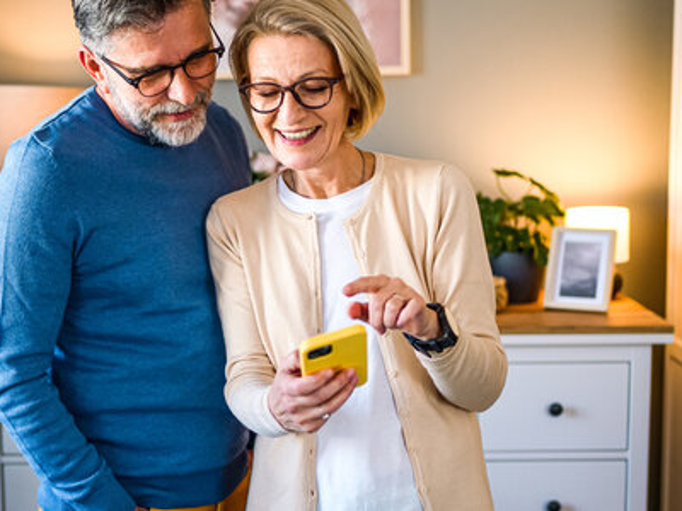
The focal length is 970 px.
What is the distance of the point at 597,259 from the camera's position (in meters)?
2.76

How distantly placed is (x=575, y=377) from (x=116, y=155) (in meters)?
1.62

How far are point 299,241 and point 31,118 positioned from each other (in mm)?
1515

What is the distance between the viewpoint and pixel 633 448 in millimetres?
2625

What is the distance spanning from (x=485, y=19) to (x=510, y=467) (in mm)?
1337

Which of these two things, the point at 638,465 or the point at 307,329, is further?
the point at 638,465

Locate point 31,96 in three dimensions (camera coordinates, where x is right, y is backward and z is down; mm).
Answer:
(-849, -2613, -438)

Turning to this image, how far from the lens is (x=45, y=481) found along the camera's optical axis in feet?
4.65

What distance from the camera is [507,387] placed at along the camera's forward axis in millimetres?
2605

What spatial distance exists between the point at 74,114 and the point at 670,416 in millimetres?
2308

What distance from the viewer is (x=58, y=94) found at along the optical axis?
2.62 m

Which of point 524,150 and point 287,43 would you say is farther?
point 524,150

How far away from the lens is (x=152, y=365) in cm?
140

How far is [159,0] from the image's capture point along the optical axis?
1.28m

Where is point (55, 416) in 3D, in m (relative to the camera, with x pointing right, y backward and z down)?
(-0.39, -1.32, 0.22)

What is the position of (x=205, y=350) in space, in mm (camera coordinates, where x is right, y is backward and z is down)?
(-201, -1429, 140)

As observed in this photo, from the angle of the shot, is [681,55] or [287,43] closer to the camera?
[287,43]

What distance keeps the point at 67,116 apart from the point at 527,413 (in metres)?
1.65

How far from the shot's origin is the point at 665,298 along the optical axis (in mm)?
3155

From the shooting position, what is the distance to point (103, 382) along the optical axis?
1401mm

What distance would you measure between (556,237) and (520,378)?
1.49ft
